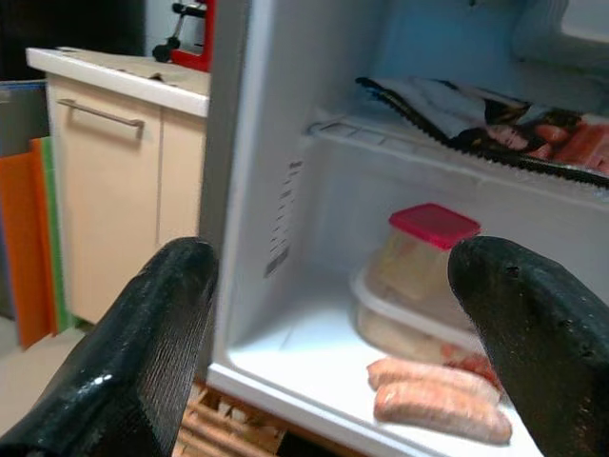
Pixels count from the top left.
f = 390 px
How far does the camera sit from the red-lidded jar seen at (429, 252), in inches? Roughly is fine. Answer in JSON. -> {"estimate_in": 13}
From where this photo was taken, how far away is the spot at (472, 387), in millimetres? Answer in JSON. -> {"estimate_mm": 312}
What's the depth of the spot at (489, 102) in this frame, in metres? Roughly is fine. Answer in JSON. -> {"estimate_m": 0.32}
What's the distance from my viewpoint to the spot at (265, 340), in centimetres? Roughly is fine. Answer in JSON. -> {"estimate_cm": 36}
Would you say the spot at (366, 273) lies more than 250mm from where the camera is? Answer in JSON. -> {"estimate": true}
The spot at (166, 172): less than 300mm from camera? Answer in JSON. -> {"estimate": false}
